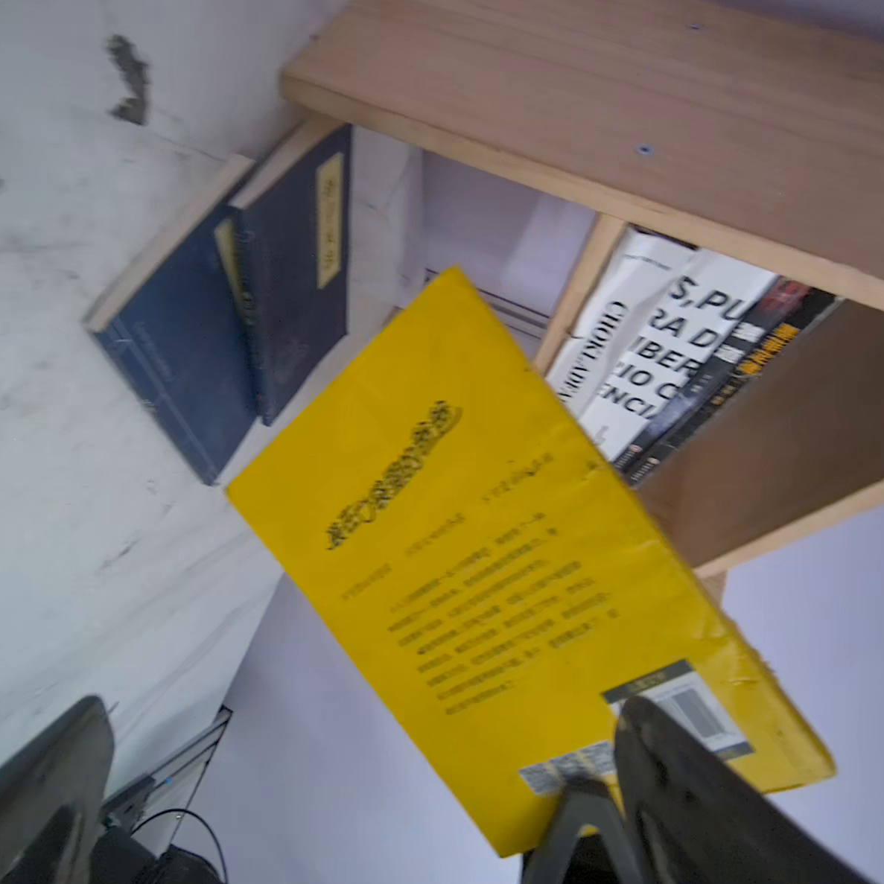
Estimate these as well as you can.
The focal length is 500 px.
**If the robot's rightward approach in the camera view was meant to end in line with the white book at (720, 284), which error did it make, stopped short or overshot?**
Stopped short

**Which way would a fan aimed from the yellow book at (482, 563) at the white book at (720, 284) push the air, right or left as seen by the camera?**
Right

